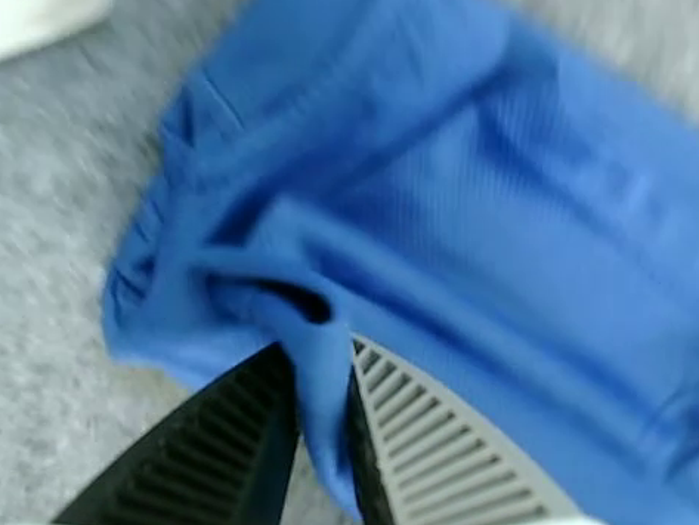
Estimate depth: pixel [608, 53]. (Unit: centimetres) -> about 14.6 cm
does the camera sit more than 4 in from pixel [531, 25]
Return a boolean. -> true
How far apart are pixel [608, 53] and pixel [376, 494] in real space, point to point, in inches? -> about 4.2 in
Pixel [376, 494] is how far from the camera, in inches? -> about 3.7 in
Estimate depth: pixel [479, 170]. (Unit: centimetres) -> about 14.3 cm
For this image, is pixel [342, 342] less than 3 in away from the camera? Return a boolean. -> false
